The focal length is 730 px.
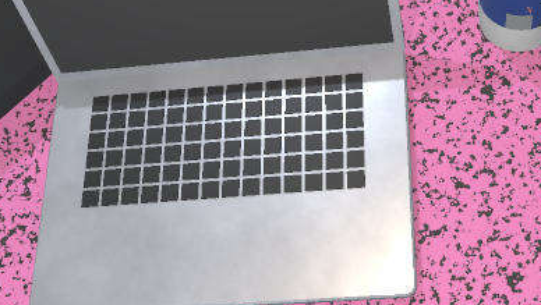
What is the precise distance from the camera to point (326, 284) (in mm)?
612

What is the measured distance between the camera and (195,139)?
692mm

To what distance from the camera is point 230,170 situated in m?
0.672

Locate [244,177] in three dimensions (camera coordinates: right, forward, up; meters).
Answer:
(-0.022, 0.667, -0.023)

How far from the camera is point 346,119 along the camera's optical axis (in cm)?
65.8

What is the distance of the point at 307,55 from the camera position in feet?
2.258

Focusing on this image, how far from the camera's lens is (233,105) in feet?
2.277

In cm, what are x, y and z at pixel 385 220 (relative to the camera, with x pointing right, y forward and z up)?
(9.9, 61.6, -5.9)

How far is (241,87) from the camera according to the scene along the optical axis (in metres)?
0.698

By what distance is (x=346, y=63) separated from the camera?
67.8 centimetres

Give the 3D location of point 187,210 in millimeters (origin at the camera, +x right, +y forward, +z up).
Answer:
(-72, 671, -53)

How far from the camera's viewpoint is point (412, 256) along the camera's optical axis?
59.9 centimetres
